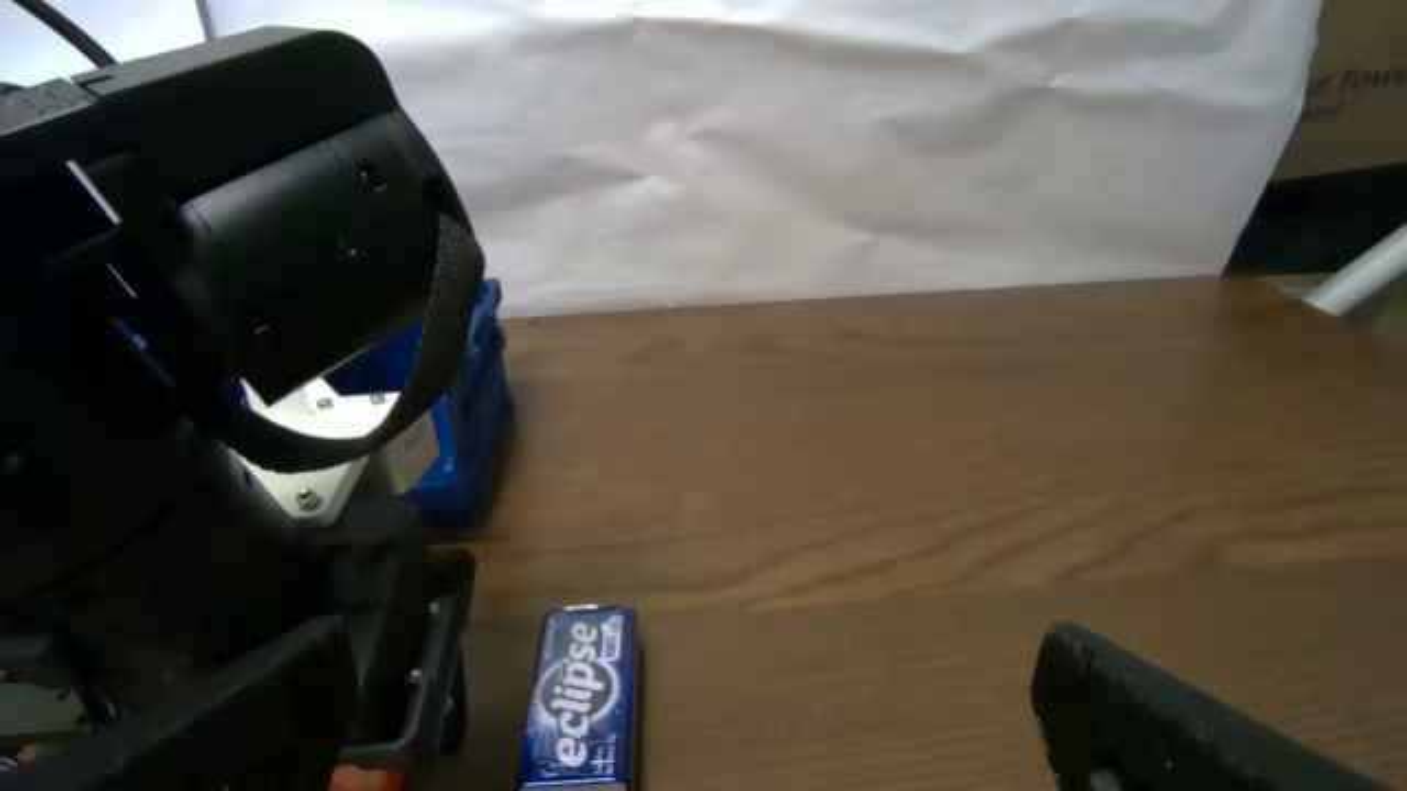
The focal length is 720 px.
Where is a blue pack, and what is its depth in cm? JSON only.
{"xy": [583, 706], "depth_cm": 25.6}
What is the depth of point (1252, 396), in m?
0.464
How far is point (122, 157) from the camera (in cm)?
12.1
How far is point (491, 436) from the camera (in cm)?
42.5
